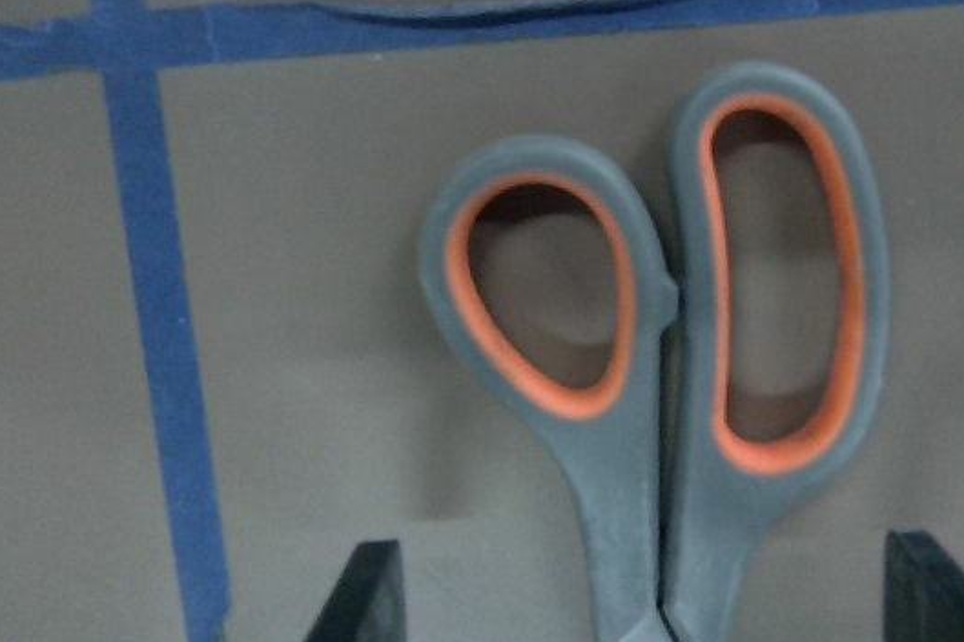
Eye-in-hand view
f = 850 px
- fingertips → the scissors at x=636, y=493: 2.1 centimeters
